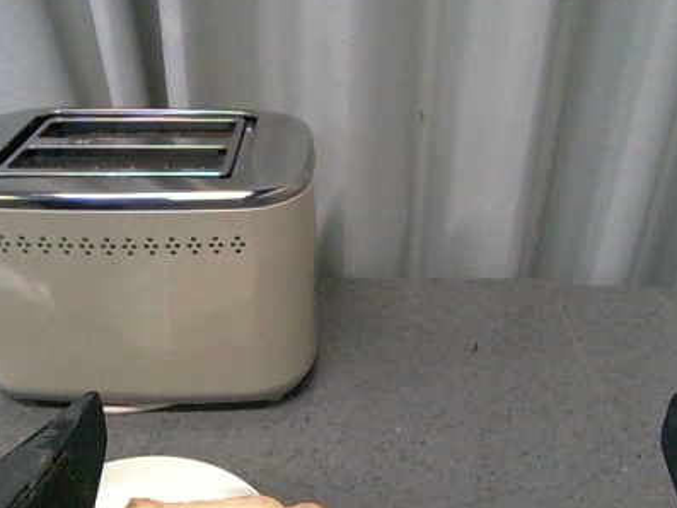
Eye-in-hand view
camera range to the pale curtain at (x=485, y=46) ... 58 cm.
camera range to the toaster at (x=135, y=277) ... 43 cm.
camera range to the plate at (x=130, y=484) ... 43 cm.
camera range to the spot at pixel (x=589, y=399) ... 52 cm.
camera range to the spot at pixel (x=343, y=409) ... 51 cm.
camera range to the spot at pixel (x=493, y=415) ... 50 cm.
